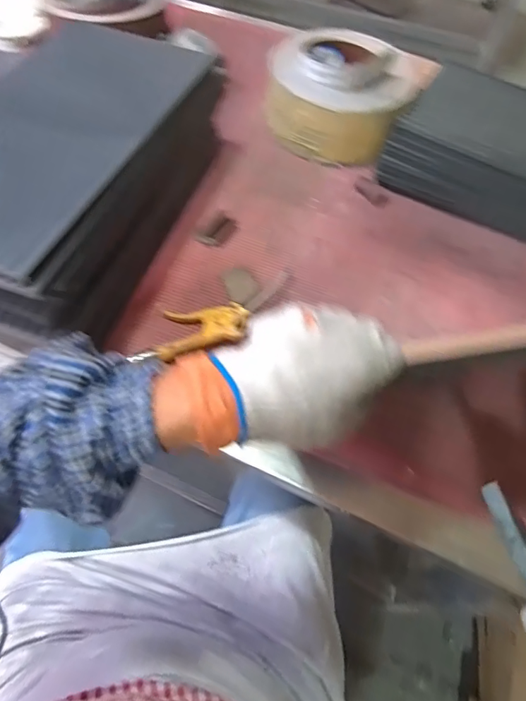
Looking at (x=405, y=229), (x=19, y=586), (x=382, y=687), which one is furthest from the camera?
(x=382, y=687)

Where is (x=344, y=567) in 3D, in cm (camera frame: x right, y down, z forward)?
(21.3, 53.5, 130.3)

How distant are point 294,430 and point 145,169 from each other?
39.7 centimetres

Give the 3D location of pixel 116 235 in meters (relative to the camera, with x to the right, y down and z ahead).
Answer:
(-0.174, -0.143, 0.535)

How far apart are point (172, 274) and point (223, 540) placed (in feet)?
1.186

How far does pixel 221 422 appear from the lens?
286 mm

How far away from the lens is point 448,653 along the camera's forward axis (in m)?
1.181

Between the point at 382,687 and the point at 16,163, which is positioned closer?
the point at 16,163

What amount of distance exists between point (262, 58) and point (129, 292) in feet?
1.852

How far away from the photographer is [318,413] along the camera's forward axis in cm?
29.9

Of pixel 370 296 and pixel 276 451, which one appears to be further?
pixel 370 296

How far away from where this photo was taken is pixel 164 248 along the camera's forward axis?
671mm

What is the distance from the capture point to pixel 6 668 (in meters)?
0.529

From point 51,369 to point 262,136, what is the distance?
2.236ft

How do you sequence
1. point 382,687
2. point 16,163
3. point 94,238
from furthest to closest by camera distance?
point 382,687, point 16,163, point 94,238

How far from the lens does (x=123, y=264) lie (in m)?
0.578

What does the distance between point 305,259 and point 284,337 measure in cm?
40.0

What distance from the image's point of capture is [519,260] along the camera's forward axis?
0.703 m

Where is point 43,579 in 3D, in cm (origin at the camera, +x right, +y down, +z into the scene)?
(-27.1, 27.0, 62.8)

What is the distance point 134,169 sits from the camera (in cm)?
51.7

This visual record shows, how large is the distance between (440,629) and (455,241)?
0.944 meters

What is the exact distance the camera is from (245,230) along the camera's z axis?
28.06 inches

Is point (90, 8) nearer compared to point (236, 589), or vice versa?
point (236, 589)
